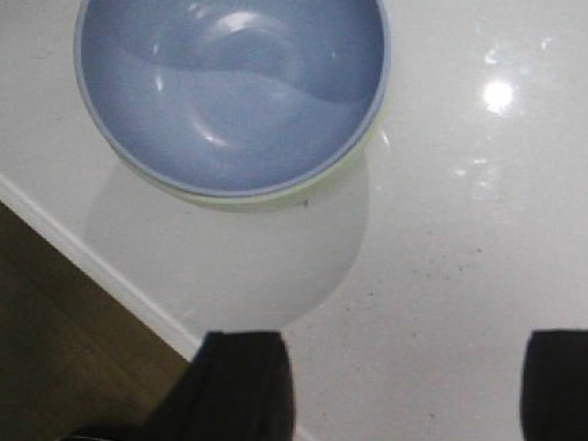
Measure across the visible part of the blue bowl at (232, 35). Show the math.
Actual size ≈ 13.4 cm
Edge pixels: (76, 48), (387, 48)
Apparent size = 387 - 76 = 311 px
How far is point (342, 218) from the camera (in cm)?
35.0
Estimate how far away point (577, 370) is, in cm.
9.8
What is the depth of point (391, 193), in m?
0.356
